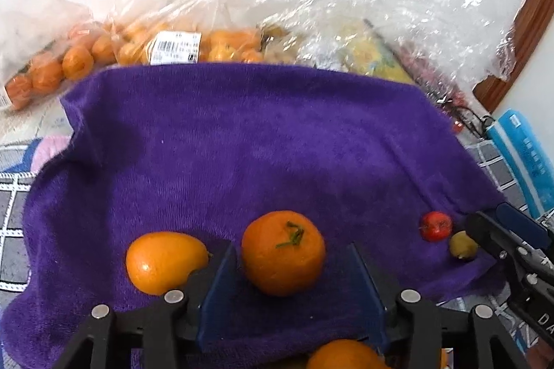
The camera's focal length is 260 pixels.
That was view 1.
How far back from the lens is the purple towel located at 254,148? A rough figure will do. ~8 inches
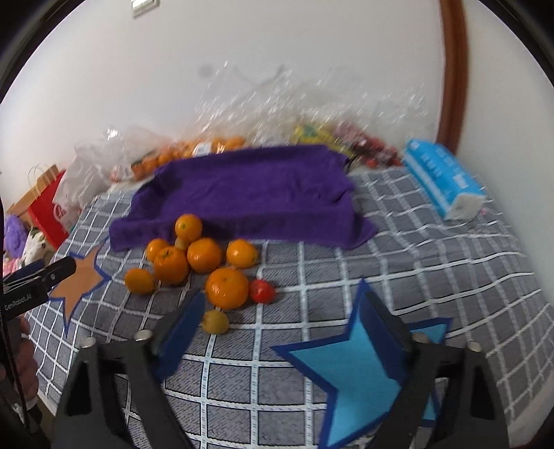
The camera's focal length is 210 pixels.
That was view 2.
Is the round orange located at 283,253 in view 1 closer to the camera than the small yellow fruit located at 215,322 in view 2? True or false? True
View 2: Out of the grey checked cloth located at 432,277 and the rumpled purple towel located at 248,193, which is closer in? The grey checked cloth
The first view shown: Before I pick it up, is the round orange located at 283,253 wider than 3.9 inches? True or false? False
